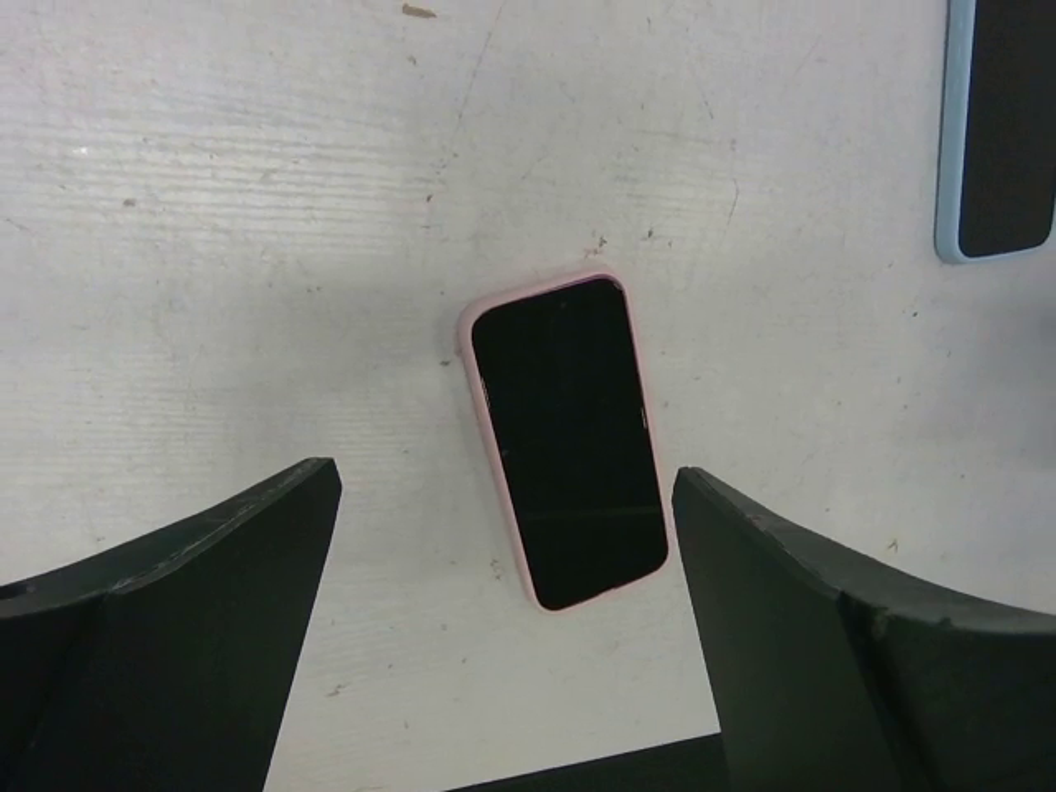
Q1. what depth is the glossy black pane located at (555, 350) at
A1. Looks like 10.7 in.

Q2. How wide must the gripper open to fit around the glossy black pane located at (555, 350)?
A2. I'd put it at 2.7 in.

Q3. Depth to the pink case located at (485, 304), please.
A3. Estimated at 10.4 in.

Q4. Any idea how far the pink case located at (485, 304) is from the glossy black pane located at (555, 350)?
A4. I get 1.4 in.

